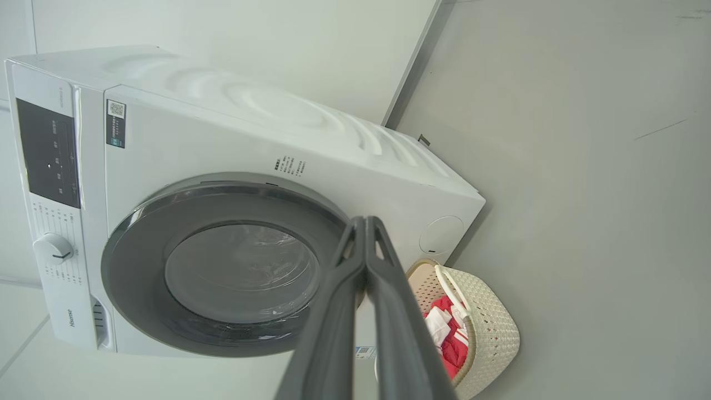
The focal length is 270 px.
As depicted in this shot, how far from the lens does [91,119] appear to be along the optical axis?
30.5cm

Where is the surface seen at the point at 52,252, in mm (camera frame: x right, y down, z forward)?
(-428, 77, 368)

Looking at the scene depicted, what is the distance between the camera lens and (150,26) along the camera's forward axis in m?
0.63

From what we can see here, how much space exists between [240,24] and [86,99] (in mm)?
497

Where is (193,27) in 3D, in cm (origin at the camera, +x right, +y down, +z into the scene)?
(-39.2, -41.7, 65.1)

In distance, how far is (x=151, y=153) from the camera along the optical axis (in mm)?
336

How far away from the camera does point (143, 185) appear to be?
1.159 feet

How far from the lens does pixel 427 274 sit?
1.505 ft

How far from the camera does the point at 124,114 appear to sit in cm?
30.8

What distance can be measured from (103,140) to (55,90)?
2.65 inches

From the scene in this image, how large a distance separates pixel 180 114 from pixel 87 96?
0.322 feet

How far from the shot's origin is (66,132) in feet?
1.01

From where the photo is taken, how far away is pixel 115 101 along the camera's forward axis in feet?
0.99

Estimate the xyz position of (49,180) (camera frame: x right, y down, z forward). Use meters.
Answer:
(-0.387, -0.023, 0.329)

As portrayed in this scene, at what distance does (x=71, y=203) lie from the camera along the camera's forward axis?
1.146ft
